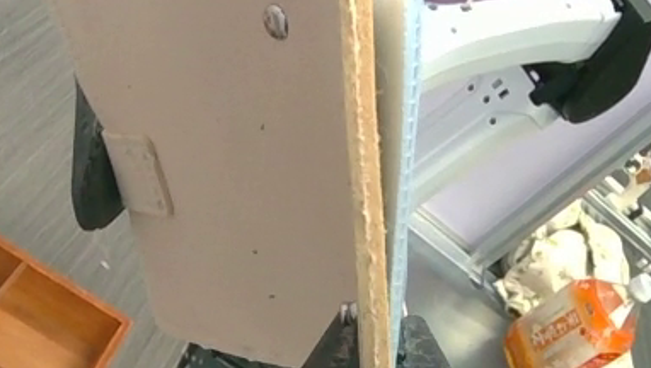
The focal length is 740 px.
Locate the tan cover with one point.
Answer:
(227, 135)

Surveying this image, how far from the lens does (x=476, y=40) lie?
0.432m

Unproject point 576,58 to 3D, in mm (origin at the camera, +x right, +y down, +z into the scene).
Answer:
(176, -87, 506)

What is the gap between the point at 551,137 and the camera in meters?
0.907

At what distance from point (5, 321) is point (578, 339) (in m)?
0.607

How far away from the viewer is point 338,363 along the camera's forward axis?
0.106 meters

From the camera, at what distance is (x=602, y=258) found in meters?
1.022

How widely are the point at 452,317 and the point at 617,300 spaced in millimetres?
200

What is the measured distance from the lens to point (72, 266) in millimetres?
625

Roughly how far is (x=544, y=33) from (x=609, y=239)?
27.88 inches

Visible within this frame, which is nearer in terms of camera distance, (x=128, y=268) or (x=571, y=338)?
(x=128, y=268)

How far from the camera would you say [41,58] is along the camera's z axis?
2.484 feet

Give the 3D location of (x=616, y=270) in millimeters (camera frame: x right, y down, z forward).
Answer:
(422, 124, 1031)

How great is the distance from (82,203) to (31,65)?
1.953 ft

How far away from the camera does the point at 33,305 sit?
56.2 centimetres

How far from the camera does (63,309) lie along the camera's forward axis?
56.1cm
